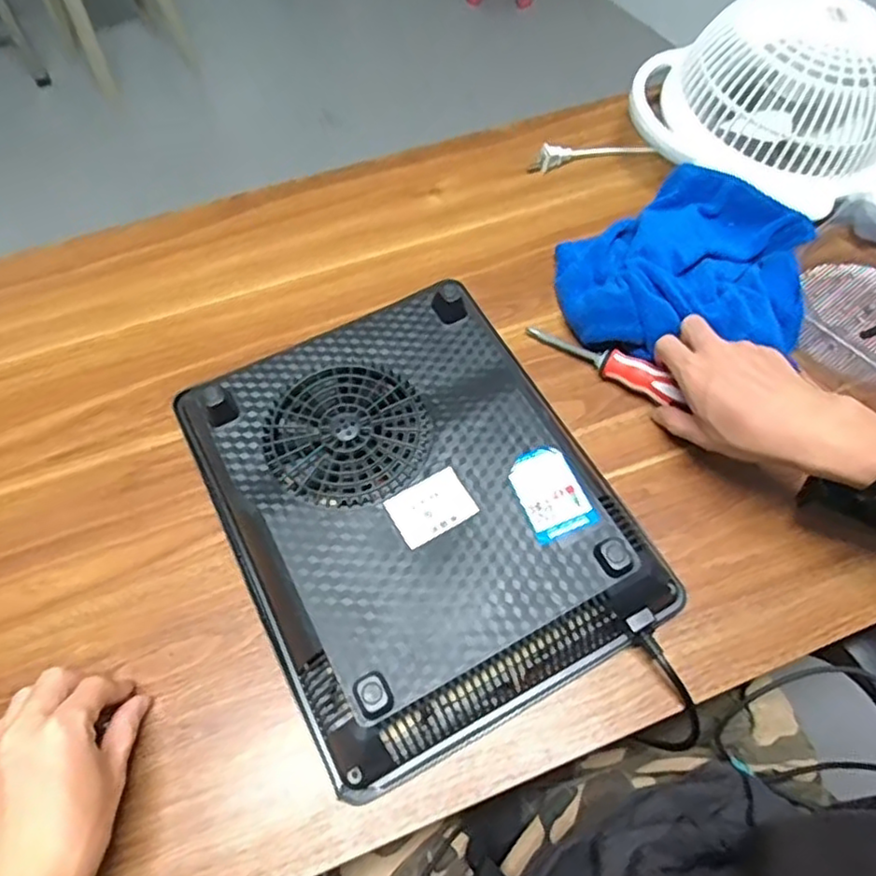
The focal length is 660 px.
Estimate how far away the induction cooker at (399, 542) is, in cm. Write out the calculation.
Opposite edges: (346, 324), (517, 713)
Real span ≈ 31.6 cm
Span in pixels = √((517 - 346)² + (713 - 324)²) = 425 px
Distance = focal length × real span / span in pixels = 660 × 31.6 / 425 = 49.1 cm
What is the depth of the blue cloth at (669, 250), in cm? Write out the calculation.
Opposite edges: (554, 261), (799, 263)
Real span ≈ 22.2 cm
Span in pixels = √((799 - 554)² + (263 - 261)²) = 245 px
Distance = focal length × real span / span in pixels = 660 × 22.2 / 245 = 59.8 cm
